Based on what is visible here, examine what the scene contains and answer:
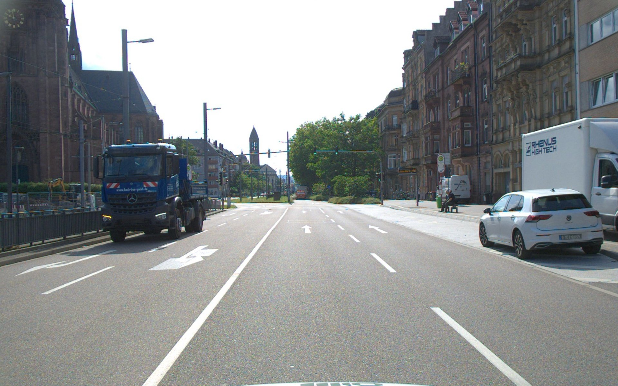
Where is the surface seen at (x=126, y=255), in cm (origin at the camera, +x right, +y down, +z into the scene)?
(-506, 169, 1403)

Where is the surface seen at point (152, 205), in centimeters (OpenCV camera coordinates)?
(-594, 53, 1907)

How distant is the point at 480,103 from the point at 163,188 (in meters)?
34.9

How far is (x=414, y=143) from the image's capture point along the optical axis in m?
73.2

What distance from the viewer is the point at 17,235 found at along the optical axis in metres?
14.4

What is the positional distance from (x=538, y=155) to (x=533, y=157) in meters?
0.37

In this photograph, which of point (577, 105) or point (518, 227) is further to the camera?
point (577, 105)

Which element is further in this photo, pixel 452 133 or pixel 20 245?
pixel 452 133

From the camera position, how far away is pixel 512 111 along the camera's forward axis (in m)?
39.2

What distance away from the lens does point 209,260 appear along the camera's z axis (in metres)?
12.1

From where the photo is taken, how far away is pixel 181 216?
63.8ft

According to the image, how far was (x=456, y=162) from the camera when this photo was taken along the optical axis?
52.2m

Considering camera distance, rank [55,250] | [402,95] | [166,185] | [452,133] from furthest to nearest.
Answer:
[402,95] → [452,133] → [166,185] → [55,250]

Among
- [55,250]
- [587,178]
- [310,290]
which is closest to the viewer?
[310,290]

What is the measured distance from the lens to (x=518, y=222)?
12.1 metres

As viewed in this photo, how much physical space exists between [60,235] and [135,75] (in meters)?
10.8

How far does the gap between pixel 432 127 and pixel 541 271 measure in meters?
52.2

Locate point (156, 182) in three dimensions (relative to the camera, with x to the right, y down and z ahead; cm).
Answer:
(-577, -25, 1900)

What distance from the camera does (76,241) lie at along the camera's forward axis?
17.8 m

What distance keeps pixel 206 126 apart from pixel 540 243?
36.8 metres

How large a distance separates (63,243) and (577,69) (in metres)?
28.7

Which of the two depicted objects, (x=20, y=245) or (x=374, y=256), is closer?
(x=374, y=256)

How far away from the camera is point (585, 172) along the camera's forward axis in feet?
49.1
